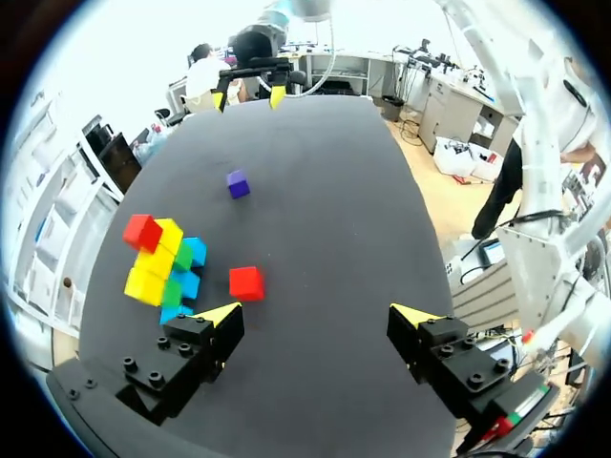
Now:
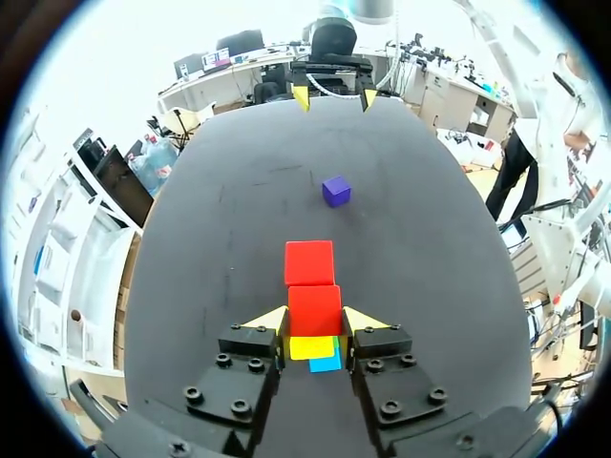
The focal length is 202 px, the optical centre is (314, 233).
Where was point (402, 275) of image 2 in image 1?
[267, 269]
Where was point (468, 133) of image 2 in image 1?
[470, 143]
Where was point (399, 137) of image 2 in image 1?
[340, 133]
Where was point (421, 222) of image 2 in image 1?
[314, 219]
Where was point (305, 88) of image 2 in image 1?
[218, 93]
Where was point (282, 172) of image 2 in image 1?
[212, 167]
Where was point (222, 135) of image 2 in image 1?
[189, 133]
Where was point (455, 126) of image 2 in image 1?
[457, 135]
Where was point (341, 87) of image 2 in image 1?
[346, 90]
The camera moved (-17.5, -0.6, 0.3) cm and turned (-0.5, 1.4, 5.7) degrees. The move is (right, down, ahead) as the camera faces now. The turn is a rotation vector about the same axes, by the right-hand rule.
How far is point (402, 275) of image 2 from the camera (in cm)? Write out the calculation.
Match in image 1: (267, 269)
Lens distortion: too large to triangulate
Estimated depth ≈ 24.1 cm
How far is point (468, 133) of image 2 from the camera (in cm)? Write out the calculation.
Match in image 1: (470, 143)
Lens distortion: too large to triangulate
Estimated depth ≈ 145.6 cm
